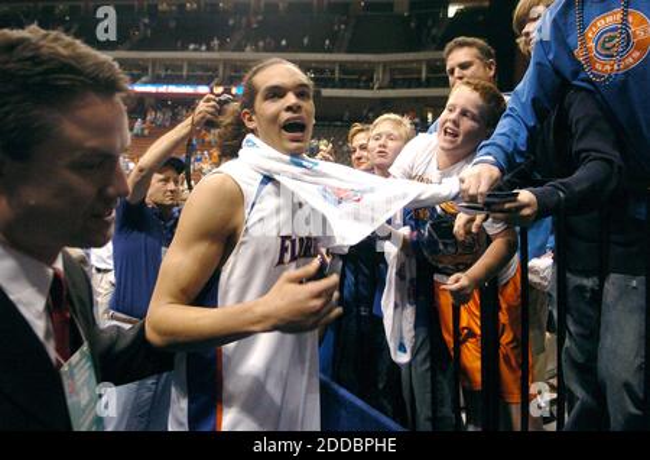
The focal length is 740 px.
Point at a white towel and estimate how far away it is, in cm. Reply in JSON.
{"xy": [357, 219], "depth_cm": 193.8}
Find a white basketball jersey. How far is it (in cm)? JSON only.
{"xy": [253, 359], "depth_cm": 195.8}
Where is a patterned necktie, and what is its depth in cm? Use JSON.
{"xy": [59, 316], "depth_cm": 156.2}
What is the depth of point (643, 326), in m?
1.99
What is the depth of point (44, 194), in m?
1.48
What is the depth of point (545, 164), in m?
2.10
